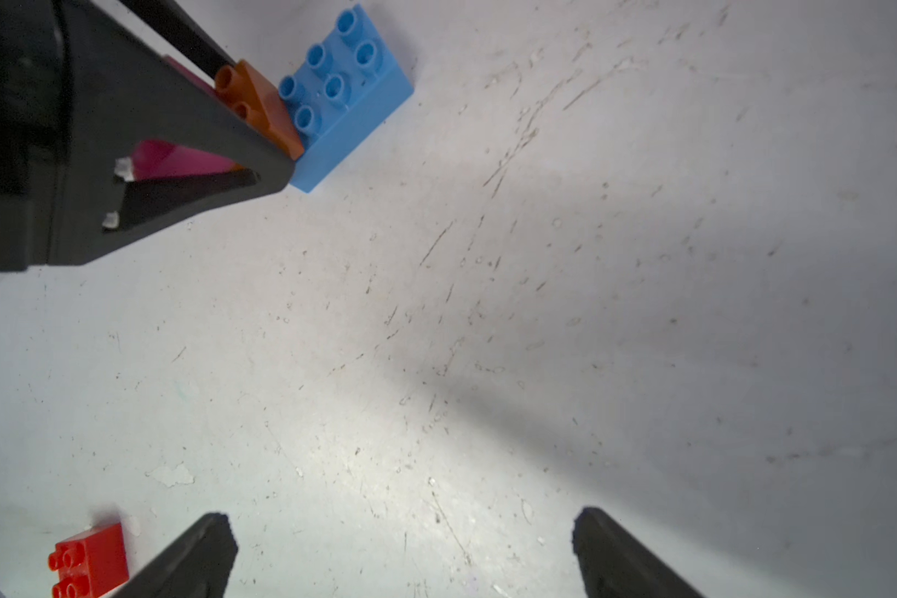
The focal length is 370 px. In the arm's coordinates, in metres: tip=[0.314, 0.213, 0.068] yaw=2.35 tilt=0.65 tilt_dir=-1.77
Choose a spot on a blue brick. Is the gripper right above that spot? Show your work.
Blue brick: pixel (347, 87)
Going straight down, the gripper lands at: (453, 468)
Error right in the picture ≈ -0.033 m
Error up in the picture ≈ 0.137 m
Picture right, in the arm's axes = (cos(yaw), sin(yaw)) = (cos(2.35), sin(2.35)) = (-0.703, 0.711)
Picture up, in the arm's axes = (-sin(yaw), cos(yaw)) = (-0.711, -0.703)
Move = error right × picture right + error up × picture up = -0.033 × (-0.703, 0.711) + 0.137 × (-0.711, -0.703) = (-0.074, -0.120) m
New position = tip + move = (0.314, 0.213) + (-0.074, -0.120) = (0.240, 0.093) m
Distance to move = √((-0.074)² + (-0.120)²) = 0.141 m
Lined up (within 0.02 m)? 0.141 ≥ 0.02, so no
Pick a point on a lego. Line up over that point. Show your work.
Lego: pixel (88, 557)
Going straight down, the gripper lands at: (453, 468)
Error right in the picture ≈ -0.207 m
Error up in the picture ≈ -0.068 m
Picture right, in the arm's axes = (cos(yaw), sin(yaw)) = (cos(2.35), sin(2.35)) = (-0.703, 0.711)
Picture up, in the arm's axes = (-sin(yaw), cos(yaw)) = (-0.711, -0.703)
Move = error right × picture right + error up × picture up = -0.207 × (-0.703, 0.711) + (-0.068) × (-0.711, -0.703) = (0.194, -0.099) m
New position = tip + move = (0.314, 0.213) + (0.194, -0.099) = (0.508, 0.114) m
Distance to move = √(0.194² + (-0.099)²) = 0.218 m
Lined up before the move (within 0.02 m)? 0.218 ≥ 0.02, so no
